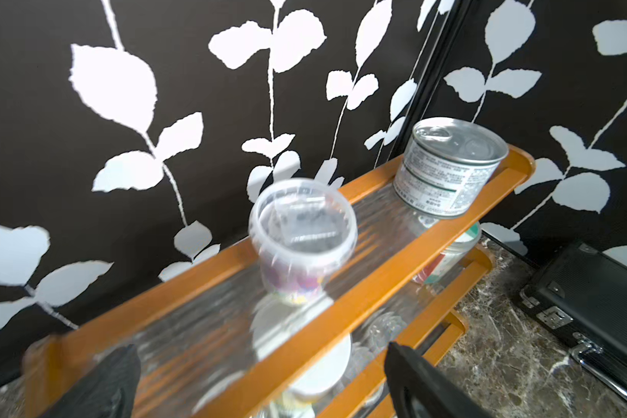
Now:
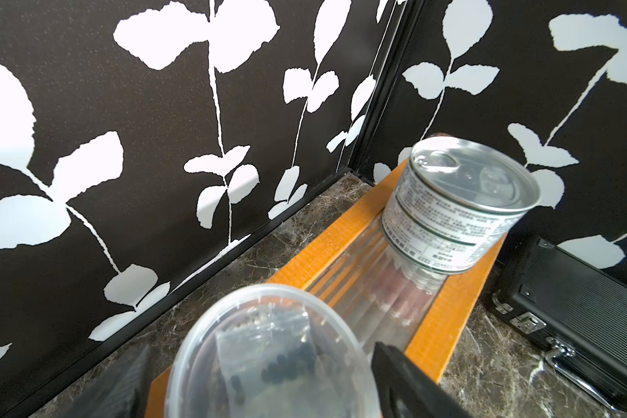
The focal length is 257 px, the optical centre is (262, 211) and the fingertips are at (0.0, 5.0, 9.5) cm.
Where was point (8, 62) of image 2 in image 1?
[150, 62]
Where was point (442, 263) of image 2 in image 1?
[433, 208]
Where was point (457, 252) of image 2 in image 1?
[443, 197]
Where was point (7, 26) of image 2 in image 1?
[153, 39]
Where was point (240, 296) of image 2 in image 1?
[287, 183]
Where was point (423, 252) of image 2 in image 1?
[419, 199]
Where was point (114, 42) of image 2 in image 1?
[208, 49]
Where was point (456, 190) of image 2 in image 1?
[441, 150]
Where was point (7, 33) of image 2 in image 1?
[153, 44]
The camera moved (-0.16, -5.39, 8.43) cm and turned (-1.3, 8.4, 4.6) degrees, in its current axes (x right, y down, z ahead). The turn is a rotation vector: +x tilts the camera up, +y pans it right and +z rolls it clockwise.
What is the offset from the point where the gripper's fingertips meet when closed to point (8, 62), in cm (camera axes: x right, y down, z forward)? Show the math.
In image 1: (150, 62)
Lens distortion: small
With the camera's turn undone = (150, 62) rotated by (1.3, -8.4, -4.6) degrees = (86, 53)
Parallax in x = 86 − 8 = 78 px
Pixels from centre = 86 − 262 = -176 px
Depth = (focal length × move right − pixels from centre × move ahead) ÷ parallax = (257 × (-0.16) − (-176) × 8.43) ÷ 78 = (-41.12 − (-1483.68)) ÷ 78 = 1442.56 ÷ 78 = 18.5 cm
Right of the camera ≈ -18.4 cm
Down from the camera ≈ -10.1 cm
From the fingertips = (right, down, depth) − fingertips = (-18.4, -10.1, 18.5) − (0.0, 5.0, 9.5) = (-18.4, -15.1, 9.0) cm
Between the fingers? no
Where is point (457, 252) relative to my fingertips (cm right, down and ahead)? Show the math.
In image 1: (443, 197)
Lens distortion: small
With the camera's turn undone = (443, 197) rotated by (1.3, -8.4, -4.6) degrees = (390, 181)
Parallax in y = 181 − 252 = -71 px
Pixels from centre = 181 − 211 = -30 px
Depth = (focal length × move down − pixels from centre × move ahead) ÷ parallax = (257 × (-5.39) − (-30) × 8.43) ÷ (-71) = (-1385.23 − (-252.9)) ÷ (-71) = -1132.33 ÷ (-71) = 15.9 cm
Right of the camera ≈ 12.0 cm
Down from the camera ≈ 2.4 cm
From the fingertips = (right, down, depth) − fingertips = (12.0, 2.4, 15.9) − (0.0, 5.0, 9.5) = (12.0, -2.6, 6.4) cm
Between the fingers? no
